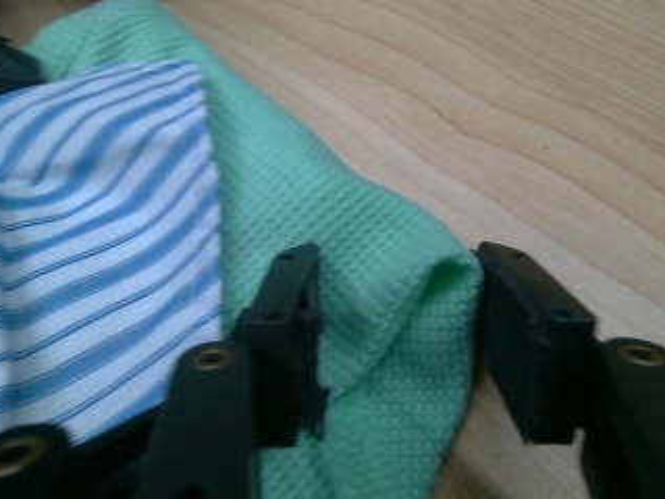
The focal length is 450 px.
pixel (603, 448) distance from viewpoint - 6.0 centimetres.
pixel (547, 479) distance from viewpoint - 9.3 centimetres.
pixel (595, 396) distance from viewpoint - 6.3 centimetres.
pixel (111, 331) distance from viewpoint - 9.6 centimetres.
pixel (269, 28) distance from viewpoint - 16.5 centimetres.
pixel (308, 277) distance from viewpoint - 8.1 centimetres.
